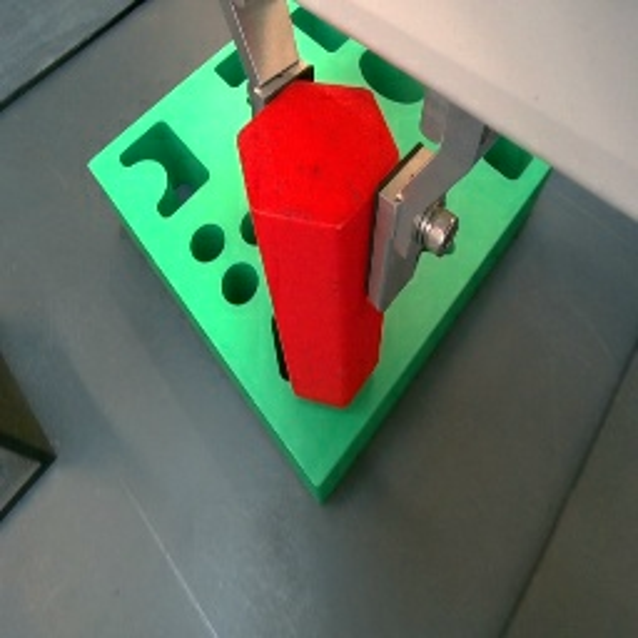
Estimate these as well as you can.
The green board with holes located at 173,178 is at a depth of 12.2 inches.
